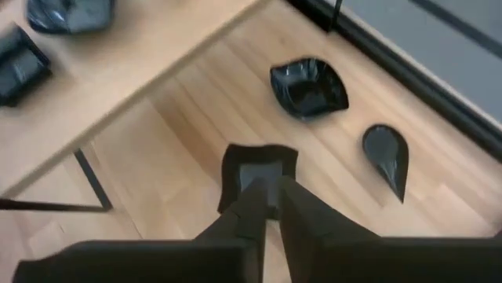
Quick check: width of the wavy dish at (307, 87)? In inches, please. Probably around 3.3 inches.
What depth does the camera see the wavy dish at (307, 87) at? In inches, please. I'd estimate 13.0 inches.
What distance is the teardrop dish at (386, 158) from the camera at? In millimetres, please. That's 297 millimetres.
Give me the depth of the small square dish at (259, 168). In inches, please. I'd estimate 12.5 inches.
